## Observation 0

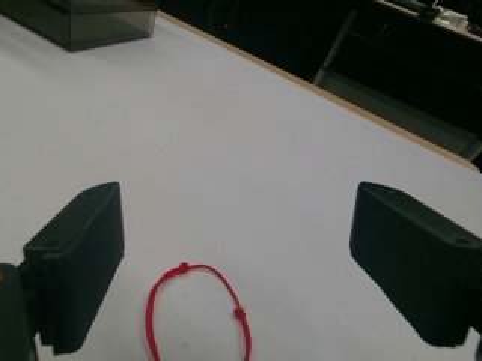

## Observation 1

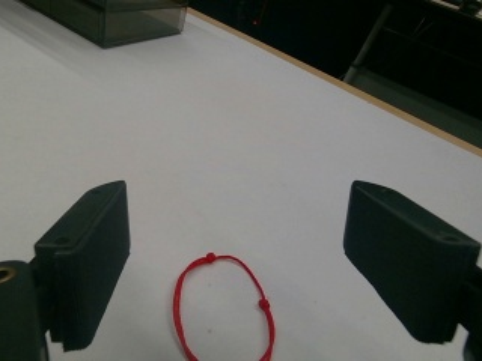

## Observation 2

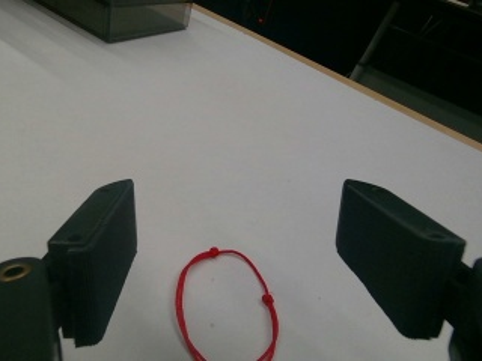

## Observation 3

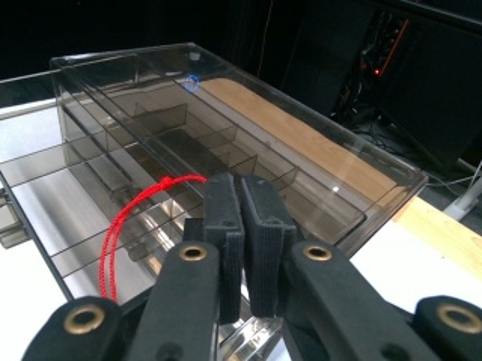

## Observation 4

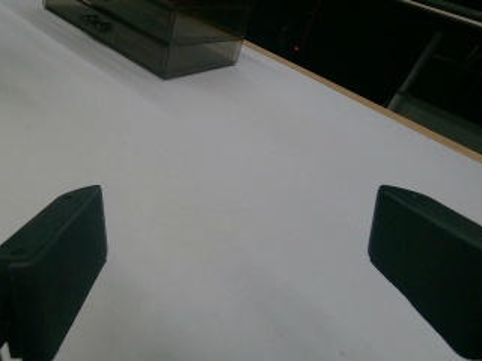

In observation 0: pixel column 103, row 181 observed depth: 0.189 metres
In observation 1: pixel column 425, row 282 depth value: 0.076 metres
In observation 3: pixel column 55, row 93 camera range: 0.233 metres
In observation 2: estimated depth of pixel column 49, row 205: 0.155 metres
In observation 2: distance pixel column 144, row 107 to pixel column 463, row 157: 0.334 metres
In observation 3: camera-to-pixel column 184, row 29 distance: 1.158 metres
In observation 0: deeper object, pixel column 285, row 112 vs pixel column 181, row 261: pixel column 285, row 112
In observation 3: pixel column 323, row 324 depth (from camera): 0.057 metres
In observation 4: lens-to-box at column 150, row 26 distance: 0.319 metres
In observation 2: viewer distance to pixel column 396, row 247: 0.081 metres
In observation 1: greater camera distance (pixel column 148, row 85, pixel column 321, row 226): pixel column 148, row 85
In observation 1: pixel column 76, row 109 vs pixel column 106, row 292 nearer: pixel column 106, row 292
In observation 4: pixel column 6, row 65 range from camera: 0.270 metres
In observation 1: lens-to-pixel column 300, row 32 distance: 1.845 metres
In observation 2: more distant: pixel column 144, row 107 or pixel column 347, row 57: pixel column 347, row 57
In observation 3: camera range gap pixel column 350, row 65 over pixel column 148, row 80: 1.128 metres
